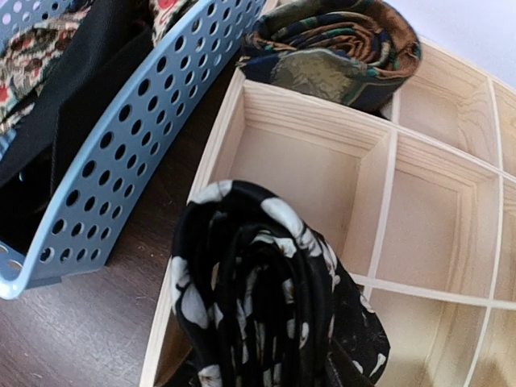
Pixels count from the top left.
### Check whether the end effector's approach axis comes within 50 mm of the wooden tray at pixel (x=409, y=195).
no

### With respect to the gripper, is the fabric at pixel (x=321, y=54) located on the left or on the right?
right

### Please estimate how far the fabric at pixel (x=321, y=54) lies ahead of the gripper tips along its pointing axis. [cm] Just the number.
6.0

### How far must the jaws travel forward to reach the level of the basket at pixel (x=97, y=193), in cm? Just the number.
4.5

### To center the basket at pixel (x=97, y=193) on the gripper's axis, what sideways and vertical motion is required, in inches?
left by 3.2 / up by 1.5

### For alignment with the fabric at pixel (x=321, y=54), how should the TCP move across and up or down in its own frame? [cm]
right by 2.4 / up by 9.9

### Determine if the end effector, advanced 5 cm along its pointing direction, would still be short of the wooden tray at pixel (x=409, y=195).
yes

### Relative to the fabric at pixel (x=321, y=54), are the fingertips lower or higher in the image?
lower

